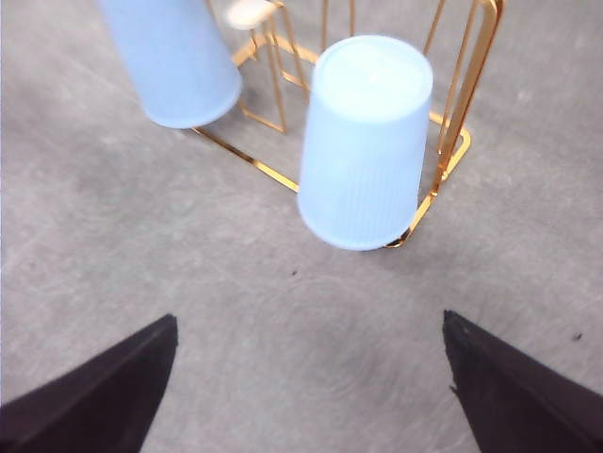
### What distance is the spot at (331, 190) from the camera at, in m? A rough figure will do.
0.24 m

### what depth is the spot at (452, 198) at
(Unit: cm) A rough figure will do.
34 cm

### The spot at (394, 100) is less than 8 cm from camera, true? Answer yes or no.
no

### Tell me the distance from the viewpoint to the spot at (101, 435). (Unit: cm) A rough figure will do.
9 cm

